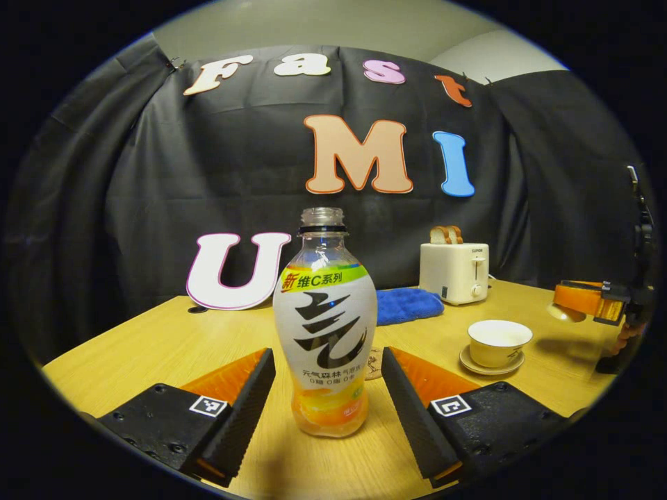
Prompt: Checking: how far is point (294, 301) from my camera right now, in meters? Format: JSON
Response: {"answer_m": 0.111}

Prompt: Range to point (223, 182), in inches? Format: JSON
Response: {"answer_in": 28.1}

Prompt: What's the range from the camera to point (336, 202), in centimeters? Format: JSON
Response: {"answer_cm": 75.4}

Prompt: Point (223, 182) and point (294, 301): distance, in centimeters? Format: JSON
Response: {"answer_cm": 78.1}

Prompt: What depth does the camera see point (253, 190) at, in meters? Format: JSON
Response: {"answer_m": 0.730}

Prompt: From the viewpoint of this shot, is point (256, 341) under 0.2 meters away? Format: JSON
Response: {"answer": false}

